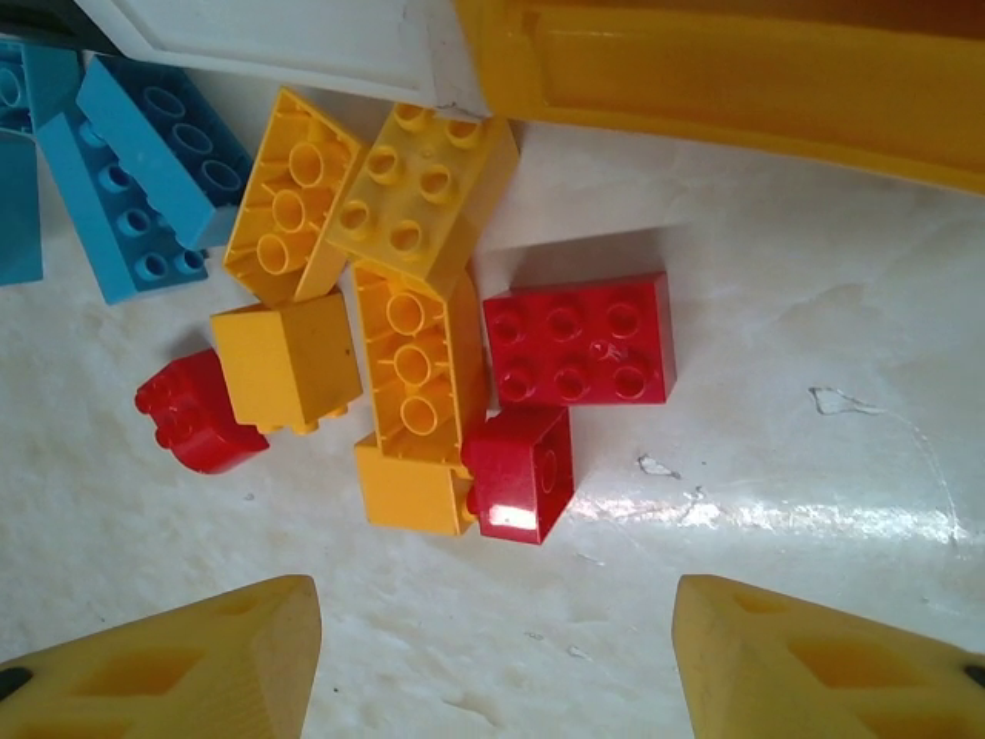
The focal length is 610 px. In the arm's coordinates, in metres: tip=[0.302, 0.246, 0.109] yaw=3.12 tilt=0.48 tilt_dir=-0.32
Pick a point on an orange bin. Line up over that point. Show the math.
Orange bin: at (724, 70)
Spot straight below the gripper: (644, 402)
Error right in the picture ≈ 0.018 m
Error up in the picture ≈ 0.082 m
Picture right, in the arm's axes = (cos(yaw), sin(yaw)) = (cos(3.12), sin(3.12)) = (-1.000, 0.022)
Picture up, in the arm's axes = (-sin(yaw), cos(yaw)) = (-0.022, -1.000)
Move = error right × picture right + error up × picture up = 0.018 × (-1.000, 0.022) + 0.082 × (-0.022, -1.000) = (-0.020, -0.082) m
New position = tip + move = (0.302, 0.246) + (-0.020, -0.082) = (0.282, 0.164) m
Length of the move = √((-0.020)² + (-0.082)²) = 0.084 m
Lined up to begin with (within 0.02 m)? 0.084 ≥ 0.02, so no
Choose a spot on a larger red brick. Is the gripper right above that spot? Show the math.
Larger red brick: at (582, 339)
Spot straight below the gripper: (644, 402)
Error right in the picture ≈ -0.013 m
Error up in the picture ≈ 0.023 m
Picture right, in the arm's axes = (cos(yaw), sin(yaw)) = (cos(3.12), sin(3.12)) = (-1.000, 0.022)
Picture up, in the arm's axes = (-sin(yaw), cos(yaw)) = (-0.022, -1.000)
Move = error right × picture right + error up × picture up = -0.013 × (-1.000, 0.022) + 0.023 × (-0.022, -1.000) = (0.012, -0.023) m
New position = tip + move = (0.302, 0.246) + (0.012, -0.023) = (0.314, 0.223) m
Length of the move = √(0.012² + (-0.023)²) = 0.026 m
Lined up (within 0.02 m)? 0.026 ≥ 0.02, so no
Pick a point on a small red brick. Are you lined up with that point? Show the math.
Small red brick: at (520, 474)
Spot straight below the gripper: (644, 402)
Error right in the picture ≈ -0.026 m
Error up in the picture ≈ -0.015 m
Picture right, in the arm's axes = (cos(yaw), sin(yaw)) = (cos(3.12), sin(3.12)) = (-1.000, 0.022)
Picture up, in the arm's axes = (-sin(yaw), cos(yaw)) = (-0.022, -1.000)
Move = error right × picture right + error up × picture up = -0.026 × (-1.000, 0.022) + (-0.015) × (-0.022, -1.000) = (0.026, 0.014) m
New position = tip + move = (0.302, 0.246) + (0.026, 0.014) = (0.328, 0.260) m
Length of the move = √(0.026² + 0.014²) = 0.030 m
Lined up (within 0.02 m)? 0.030 ≥ 0.02, so no
